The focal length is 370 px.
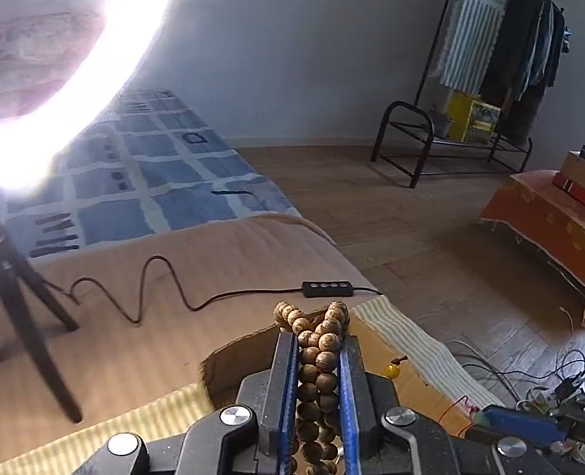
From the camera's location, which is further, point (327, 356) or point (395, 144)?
point (395, 144)

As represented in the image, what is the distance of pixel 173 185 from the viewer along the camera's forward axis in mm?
687

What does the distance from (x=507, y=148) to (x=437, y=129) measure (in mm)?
1184

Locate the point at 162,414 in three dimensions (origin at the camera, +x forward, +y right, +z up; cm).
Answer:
(29.3, -12.2, -16.0)

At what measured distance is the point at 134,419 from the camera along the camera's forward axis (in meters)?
0.280

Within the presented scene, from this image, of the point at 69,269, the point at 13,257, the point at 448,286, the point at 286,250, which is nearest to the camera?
the point at 13,257

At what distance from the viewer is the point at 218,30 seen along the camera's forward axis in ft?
4.573

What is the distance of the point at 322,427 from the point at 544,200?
1585mm

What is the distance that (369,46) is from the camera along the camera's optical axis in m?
1.819

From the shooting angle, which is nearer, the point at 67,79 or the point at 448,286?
the point at 67,79

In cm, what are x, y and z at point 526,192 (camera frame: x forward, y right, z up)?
(134.0, 100.1, 20.7)

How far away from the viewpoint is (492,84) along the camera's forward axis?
1982mm

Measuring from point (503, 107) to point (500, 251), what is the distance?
3.912ft

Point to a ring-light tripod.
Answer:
(10, 304)

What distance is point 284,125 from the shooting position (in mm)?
1873

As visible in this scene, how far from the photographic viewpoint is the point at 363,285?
0.539m

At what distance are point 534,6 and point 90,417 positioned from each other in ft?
8.152

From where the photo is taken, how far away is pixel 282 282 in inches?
19.25
